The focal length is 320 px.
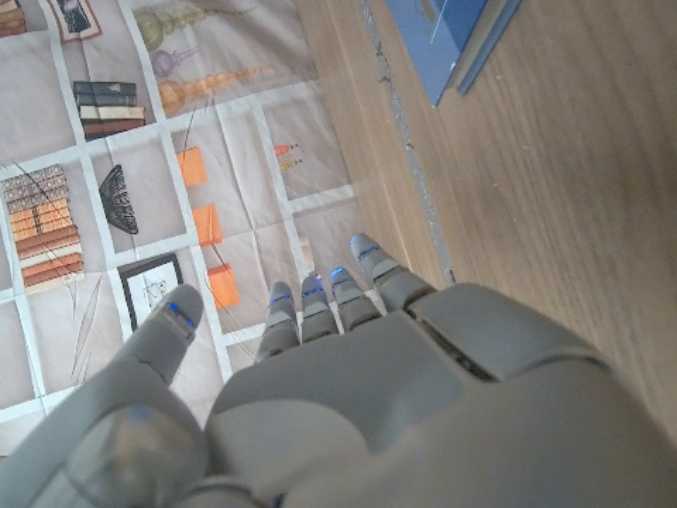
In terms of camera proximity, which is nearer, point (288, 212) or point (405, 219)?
point (405, 219)

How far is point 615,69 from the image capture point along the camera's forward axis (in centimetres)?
11.8

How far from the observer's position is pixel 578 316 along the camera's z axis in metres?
0.17

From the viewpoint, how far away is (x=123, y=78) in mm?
513

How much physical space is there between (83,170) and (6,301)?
0.765 feet

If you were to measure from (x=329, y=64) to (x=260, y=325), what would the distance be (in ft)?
1.25

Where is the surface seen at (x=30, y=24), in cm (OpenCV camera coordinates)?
(-54.1, -36.9, 51.2)

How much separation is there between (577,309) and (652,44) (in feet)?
0.34

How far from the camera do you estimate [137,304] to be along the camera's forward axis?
0.49m

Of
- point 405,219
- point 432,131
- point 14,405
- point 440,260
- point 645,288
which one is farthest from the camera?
point 14,405

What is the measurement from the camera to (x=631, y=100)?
0.12 meters

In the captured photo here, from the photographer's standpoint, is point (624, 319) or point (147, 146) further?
point (147, 146)

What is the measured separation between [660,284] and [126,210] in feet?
1.98

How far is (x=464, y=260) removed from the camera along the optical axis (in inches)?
10.09

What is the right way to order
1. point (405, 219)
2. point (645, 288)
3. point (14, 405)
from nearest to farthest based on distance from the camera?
point (645, 288) → point (405, 219) → point (14, 405)

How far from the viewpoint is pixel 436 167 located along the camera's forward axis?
25.4 cm

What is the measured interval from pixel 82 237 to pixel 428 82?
564 mm

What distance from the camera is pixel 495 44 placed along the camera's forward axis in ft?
0.53

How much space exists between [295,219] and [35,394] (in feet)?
1.61

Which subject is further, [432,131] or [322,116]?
[322,116]

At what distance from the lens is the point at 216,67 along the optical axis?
526 mm

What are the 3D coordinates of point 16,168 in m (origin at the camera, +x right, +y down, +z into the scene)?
(-0.542, -0.132, 0.483)

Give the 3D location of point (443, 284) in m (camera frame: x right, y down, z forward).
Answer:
(0.097, 0.027, 0.309)
